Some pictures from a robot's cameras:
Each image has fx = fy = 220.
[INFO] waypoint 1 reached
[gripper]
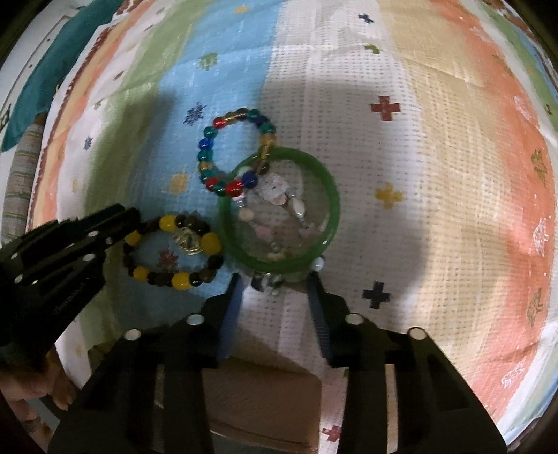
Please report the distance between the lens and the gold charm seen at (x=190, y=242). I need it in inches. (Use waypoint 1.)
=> About 5 in from the camera.
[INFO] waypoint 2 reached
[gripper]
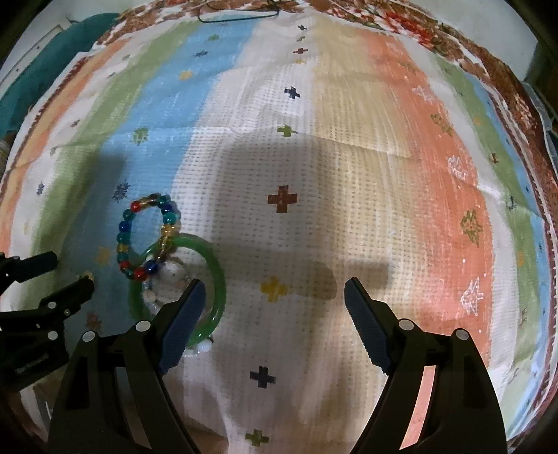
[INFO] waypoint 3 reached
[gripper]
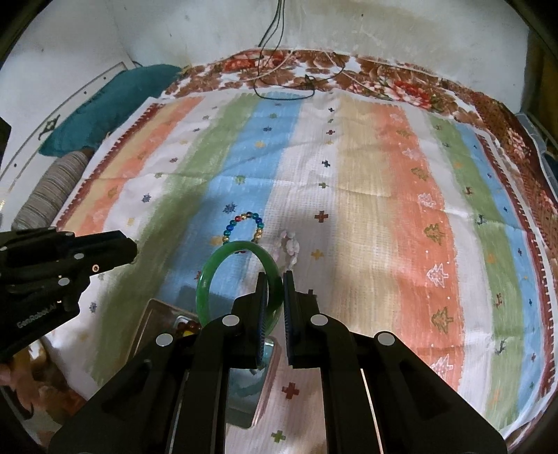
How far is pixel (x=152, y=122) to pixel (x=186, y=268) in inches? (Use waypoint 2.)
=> Around 6 in, point to point.
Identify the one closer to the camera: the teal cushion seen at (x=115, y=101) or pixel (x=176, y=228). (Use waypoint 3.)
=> pixel (x=176, y=228)
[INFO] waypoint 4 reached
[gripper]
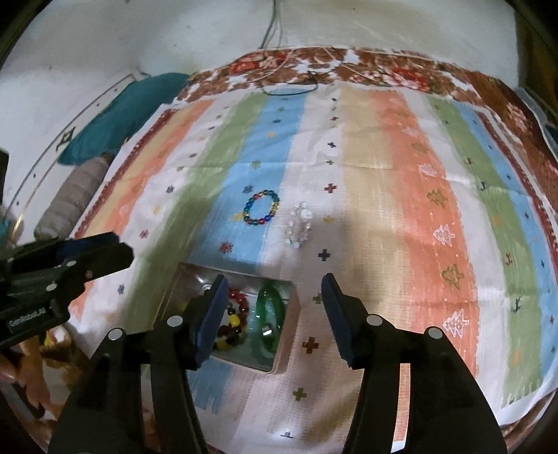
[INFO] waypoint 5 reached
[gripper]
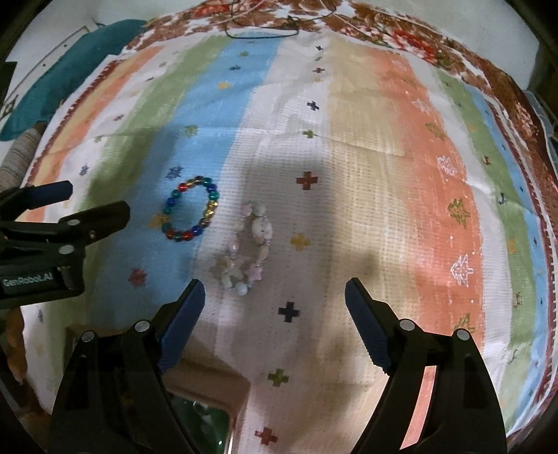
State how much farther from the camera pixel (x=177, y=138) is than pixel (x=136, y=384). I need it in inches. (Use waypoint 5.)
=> 7 in.
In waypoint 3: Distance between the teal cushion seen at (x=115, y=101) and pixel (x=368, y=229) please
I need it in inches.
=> Best guess: 37 in.
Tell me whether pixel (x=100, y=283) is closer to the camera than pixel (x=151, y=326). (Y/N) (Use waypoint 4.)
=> N
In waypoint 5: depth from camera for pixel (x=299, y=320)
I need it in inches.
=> 6 in or so.
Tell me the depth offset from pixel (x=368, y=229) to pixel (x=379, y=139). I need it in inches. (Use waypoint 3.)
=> Around 5 in, I think.
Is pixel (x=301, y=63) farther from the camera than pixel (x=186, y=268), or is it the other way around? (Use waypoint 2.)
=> Farther: pixel (x=301, y=63)
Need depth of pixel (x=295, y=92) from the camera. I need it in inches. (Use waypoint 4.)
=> It's roughly 23 in from the lens.
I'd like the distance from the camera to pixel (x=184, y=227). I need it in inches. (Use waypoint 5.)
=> Looks like 7 in.
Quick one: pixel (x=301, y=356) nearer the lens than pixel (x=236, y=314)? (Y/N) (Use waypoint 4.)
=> Y
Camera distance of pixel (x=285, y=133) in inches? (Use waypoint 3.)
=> Pixel (x=285, y=133) sits about 17 in away.
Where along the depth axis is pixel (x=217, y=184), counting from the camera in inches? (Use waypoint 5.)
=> It's about 8 in away.
